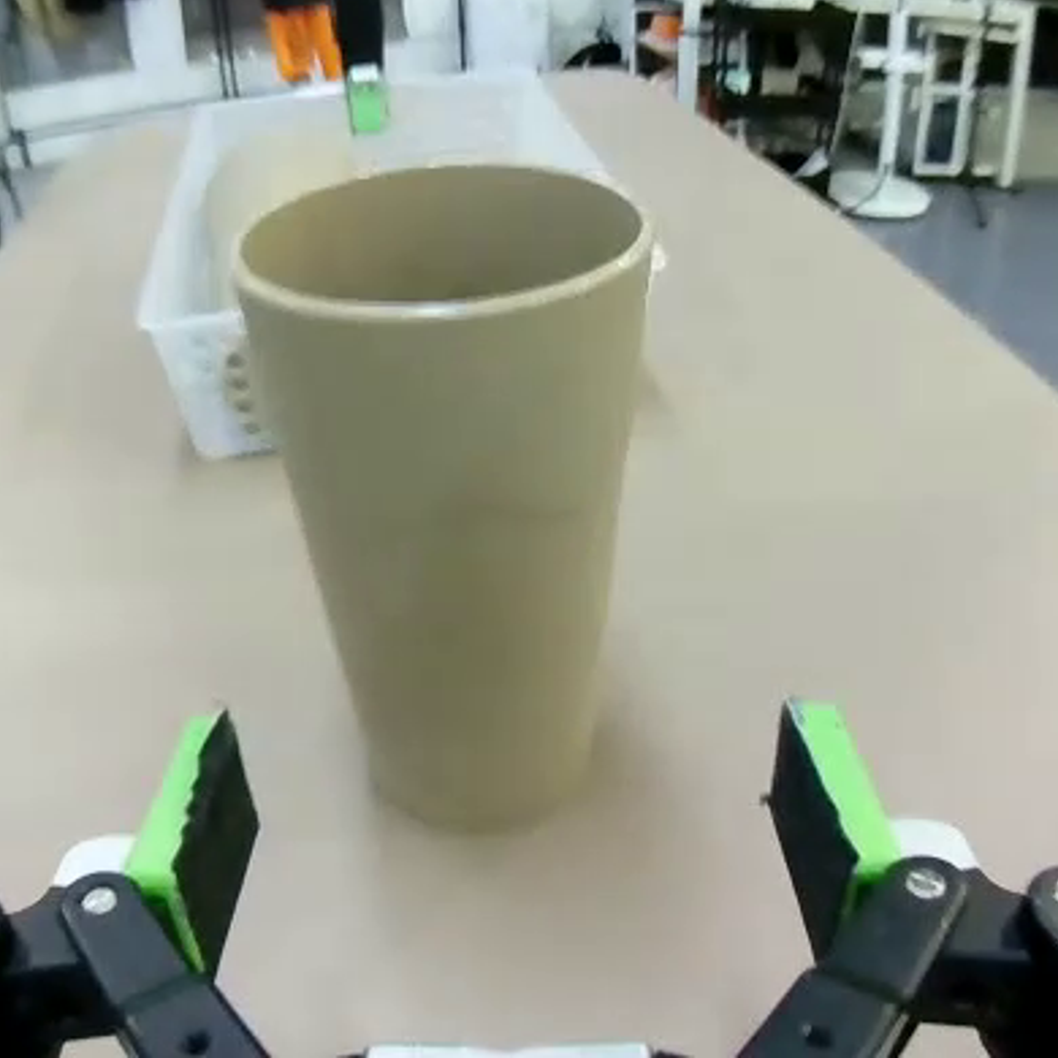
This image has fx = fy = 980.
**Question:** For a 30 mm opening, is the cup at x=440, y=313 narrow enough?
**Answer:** No.

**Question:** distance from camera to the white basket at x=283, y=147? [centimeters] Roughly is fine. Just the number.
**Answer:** 59

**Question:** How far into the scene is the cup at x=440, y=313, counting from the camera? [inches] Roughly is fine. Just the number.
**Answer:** 6

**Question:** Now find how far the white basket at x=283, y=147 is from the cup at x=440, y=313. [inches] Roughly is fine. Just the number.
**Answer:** 19

